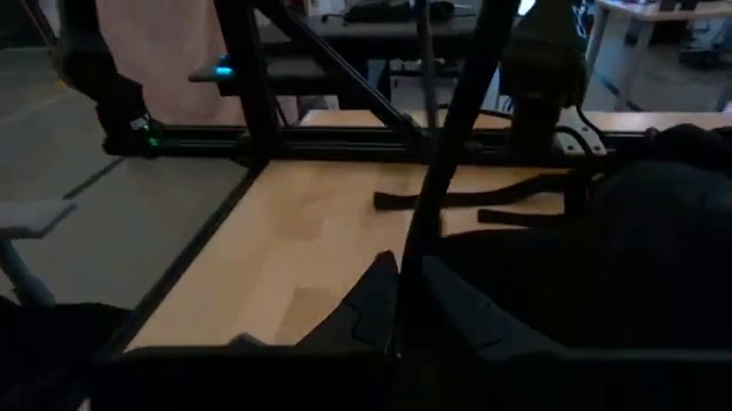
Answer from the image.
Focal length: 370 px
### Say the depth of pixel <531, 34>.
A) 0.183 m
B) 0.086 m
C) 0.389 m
C

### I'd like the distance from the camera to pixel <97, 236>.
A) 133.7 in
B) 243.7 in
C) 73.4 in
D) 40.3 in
C

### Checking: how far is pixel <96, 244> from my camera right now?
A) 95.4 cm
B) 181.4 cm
B

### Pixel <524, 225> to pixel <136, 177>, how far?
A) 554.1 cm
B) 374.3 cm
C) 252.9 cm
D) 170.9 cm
C

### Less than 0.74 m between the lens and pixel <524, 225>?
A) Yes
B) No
A

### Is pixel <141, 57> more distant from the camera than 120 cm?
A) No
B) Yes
B

